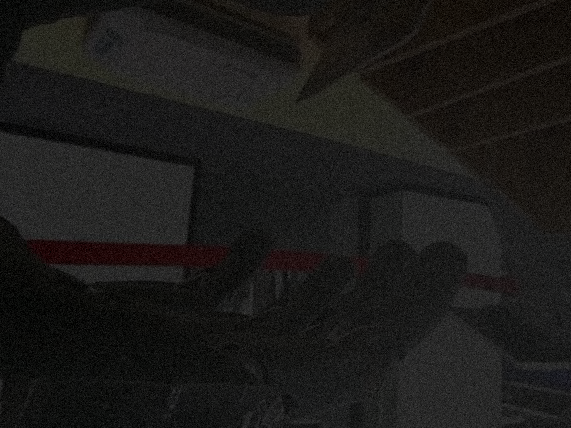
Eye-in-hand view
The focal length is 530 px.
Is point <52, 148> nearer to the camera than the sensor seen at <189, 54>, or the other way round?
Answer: In the depth comparison of the sensor seen at <189, 54> and point <52, 148>, the closer one is the sensor seen at <189, 54>.
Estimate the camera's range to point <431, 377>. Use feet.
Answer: Point <431, 377> appears at a camera distance of 11.4 feet.
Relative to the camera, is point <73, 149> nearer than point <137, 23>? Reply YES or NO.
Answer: NO.
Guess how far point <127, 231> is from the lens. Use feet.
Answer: The picture puts point <127, 231> at a depth of 11.3 feet.
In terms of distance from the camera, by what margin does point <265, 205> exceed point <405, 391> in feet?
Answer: The depth of point <265, 205> minus the depth of point <405, 391> comes out to 3.0 feet.
